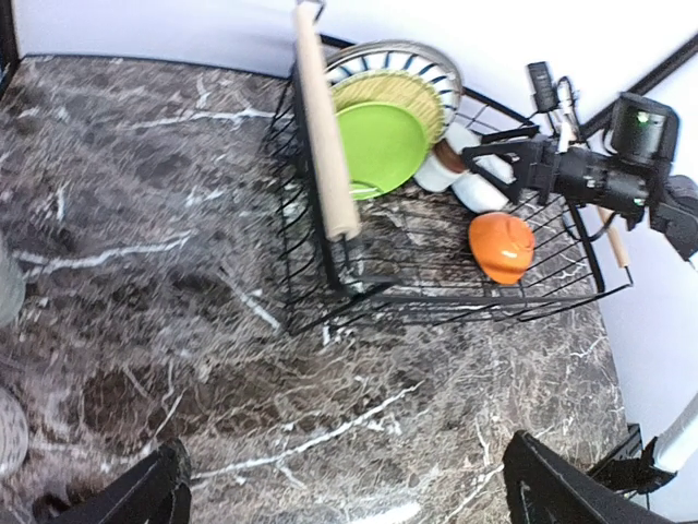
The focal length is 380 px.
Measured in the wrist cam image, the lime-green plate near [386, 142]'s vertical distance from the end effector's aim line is 4.4 cm up.
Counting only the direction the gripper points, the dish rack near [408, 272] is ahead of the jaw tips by 37.5 cm.
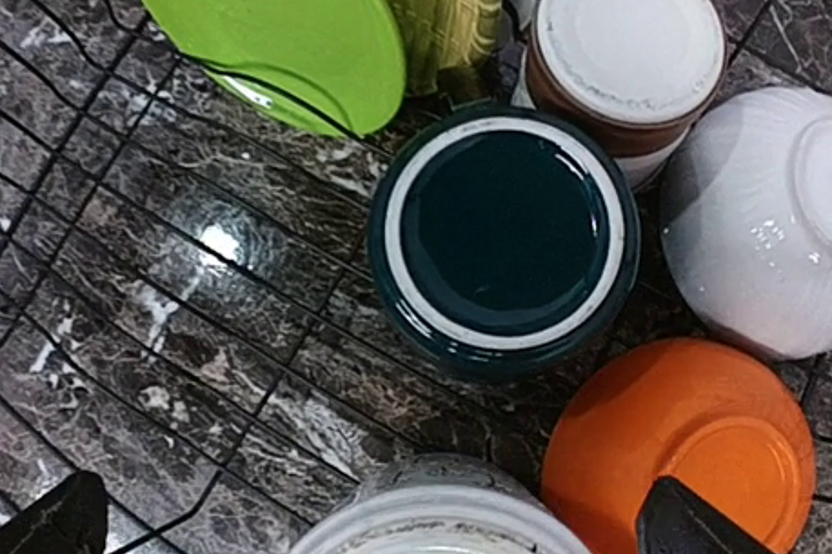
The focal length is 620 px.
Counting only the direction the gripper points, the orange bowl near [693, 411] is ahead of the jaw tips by 7.3 cm.
